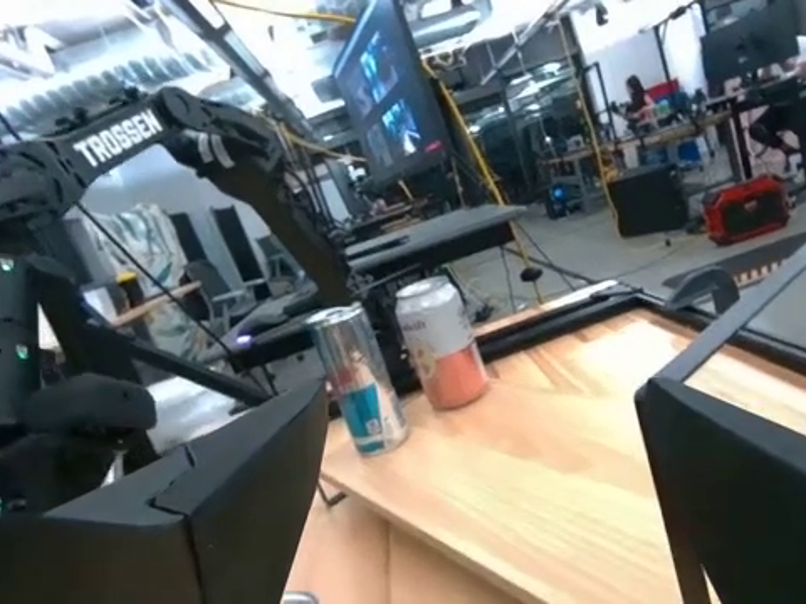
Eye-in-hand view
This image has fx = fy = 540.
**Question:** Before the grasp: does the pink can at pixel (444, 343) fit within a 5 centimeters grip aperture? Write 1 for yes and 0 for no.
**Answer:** 0

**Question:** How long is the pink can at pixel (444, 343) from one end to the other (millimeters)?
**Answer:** 131 millimeters

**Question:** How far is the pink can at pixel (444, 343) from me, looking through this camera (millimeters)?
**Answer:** 524 millimeters

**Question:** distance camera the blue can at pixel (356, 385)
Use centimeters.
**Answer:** 48.1 centimeters

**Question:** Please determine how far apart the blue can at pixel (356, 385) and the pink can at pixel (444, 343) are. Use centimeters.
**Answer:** 9.5 centimeters

